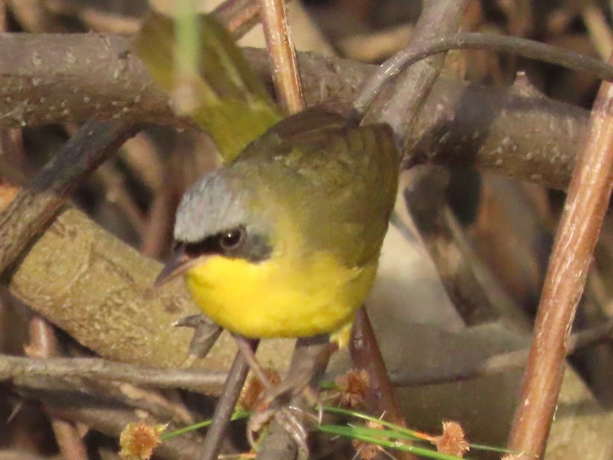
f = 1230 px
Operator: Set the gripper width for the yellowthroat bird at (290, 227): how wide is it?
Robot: About 1.7 inches.
